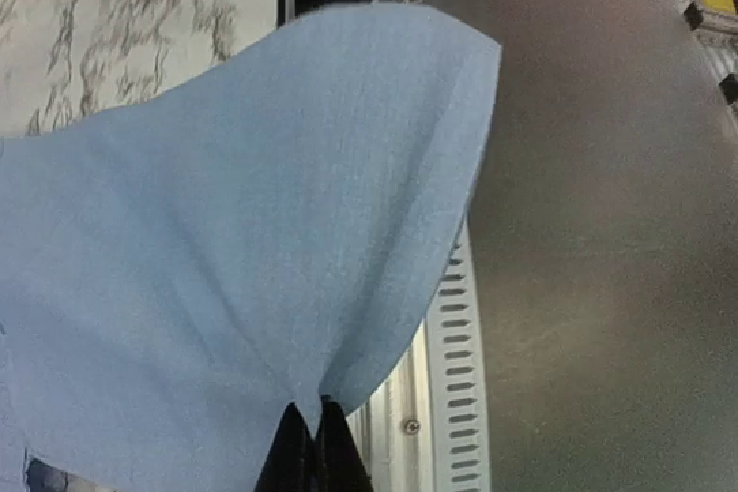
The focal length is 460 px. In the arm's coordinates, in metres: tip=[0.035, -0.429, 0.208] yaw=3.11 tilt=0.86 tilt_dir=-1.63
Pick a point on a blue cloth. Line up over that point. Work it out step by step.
Blue cloth: at (106, 296)
Where the gripper would land: (307, 397)
Gap right in the picture ≈ -0.130 m
Gap up in the picture ≈ 0.059 m
Picture right, in the arm's axes = (cos(yaw), sin(yaw)) = (cos(3.11), sin(3.11)) = (-1.000, 0.032)
Picture up, in the arm's axes = (-sin(yaw), cos(yaw)) = (-0.032, -1.000)
Move = gap right × picture right + gap up × picture up = -0.130 × (-1.000, 0.032) + 0.059 × (-0.032, -1.000) = (0.128, -0.063) m
Target = tip + move = (0.035, -0.429) + (0.128, -0.063) = (0.163, -0.492) m
Distance to move = √(0.128² + (-0.063)²) = 0.143 m
Lined up before moving (within 0.02 m)? 0.143 ≥ 0.02, so no
